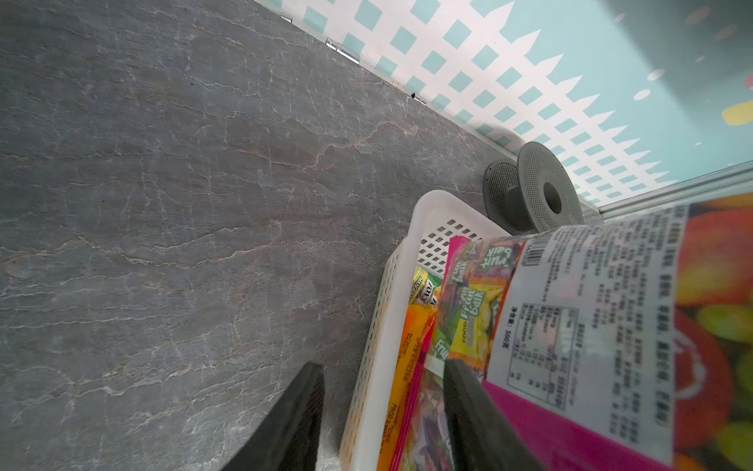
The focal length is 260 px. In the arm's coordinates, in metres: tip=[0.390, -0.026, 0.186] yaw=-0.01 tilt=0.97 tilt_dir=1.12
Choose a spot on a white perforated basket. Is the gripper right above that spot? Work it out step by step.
White perforated basket: at (445, 218)
Spot straight below the gripper: (278, 354)
Error right in the picture ≈ 0.119 m
Error up in the picture ≈ 0.113 m
Picture right, in the arm's axes = (cos(yaw), sin(yaw)) = (cos(-0.01), sin(-0.01)) = (1.000, -0.010)
Picture up, in the arm's axes = (-sin(yaw), cos(yaw)) = (0.010, 1.000)
Move = error right · picture right + error up · picture up = 0.119 · (1.000, -0.010) + 0.113 · (0.010, 1.000) = (0.120, 0.112) m
Target = tip + move = (0.390, -0.026) + (0.120, 0.112) = (0.510, 0.086) m
Distance to move = √(0.120² + 0.112²) = 0.164 m
Lined up (within 0.02 m)? 0.164 ≥ 0.02, so no
